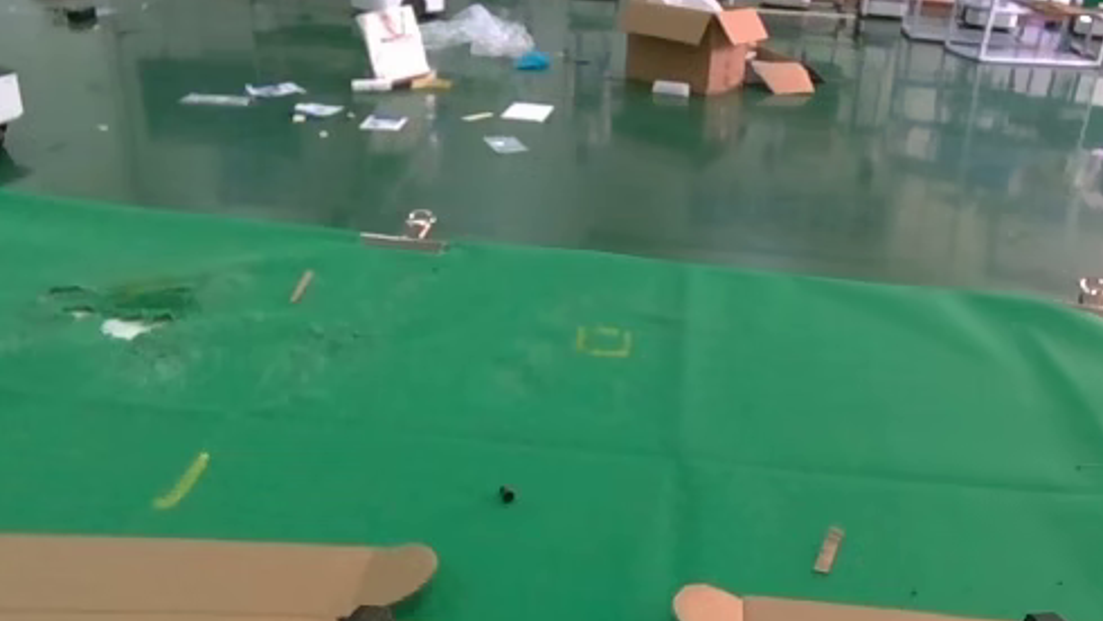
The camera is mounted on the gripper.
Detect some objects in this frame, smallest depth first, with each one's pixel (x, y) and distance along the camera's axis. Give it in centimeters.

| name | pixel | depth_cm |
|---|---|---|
| metal binder clip | [417, 228] | 78.6 |
| flattened brown cardboard | [779, 77] | 426.2 |
| clear plastic bag | [487, 34] | 477.9 |

